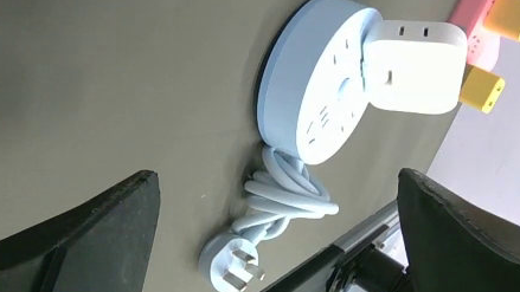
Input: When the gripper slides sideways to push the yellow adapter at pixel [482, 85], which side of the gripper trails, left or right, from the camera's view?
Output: left
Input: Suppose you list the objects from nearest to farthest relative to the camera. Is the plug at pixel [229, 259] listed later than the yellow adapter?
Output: no
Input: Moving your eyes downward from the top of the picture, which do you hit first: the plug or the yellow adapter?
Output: the yellow adapter
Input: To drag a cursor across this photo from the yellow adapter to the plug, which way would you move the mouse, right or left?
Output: left
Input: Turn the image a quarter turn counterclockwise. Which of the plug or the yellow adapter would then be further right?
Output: the plug
